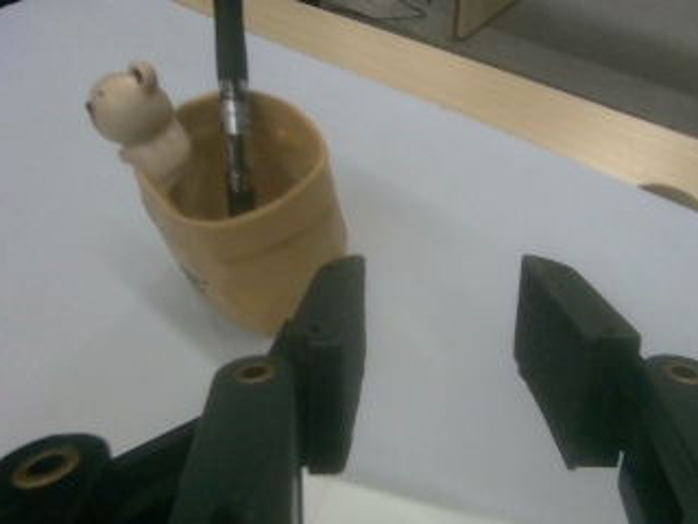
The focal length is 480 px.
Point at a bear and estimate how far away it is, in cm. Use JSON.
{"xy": [129, 108], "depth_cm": 15.8}
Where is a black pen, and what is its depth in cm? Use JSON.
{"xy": [238, 125], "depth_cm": 19.5}
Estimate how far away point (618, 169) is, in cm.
31.8
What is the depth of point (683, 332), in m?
0.22
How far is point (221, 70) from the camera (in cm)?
18.8
